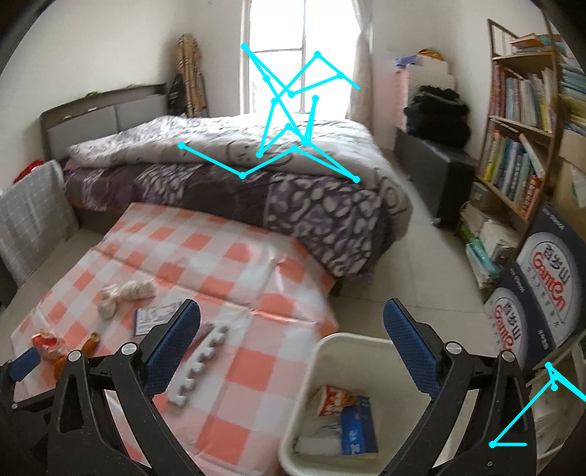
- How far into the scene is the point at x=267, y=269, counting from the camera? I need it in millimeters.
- ~438 millimetres
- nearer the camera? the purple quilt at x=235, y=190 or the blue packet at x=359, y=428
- the blue packet
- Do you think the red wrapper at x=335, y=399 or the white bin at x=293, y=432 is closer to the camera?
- the white bin
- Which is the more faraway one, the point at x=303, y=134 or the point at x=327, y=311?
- the point at x=303, y=134
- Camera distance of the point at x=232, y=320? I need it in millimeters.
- ~332 millimetres
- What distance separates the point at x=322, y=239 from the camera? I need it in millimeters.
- ~530 millimetres
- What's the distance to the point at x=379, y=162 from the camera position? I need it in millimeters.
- ~608 millimetres
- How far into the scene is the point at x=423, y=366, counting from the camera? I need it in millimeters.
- ~66 millimetres
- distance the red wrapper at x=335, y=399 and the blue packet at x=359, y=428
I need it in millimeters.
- ~94 millimetres
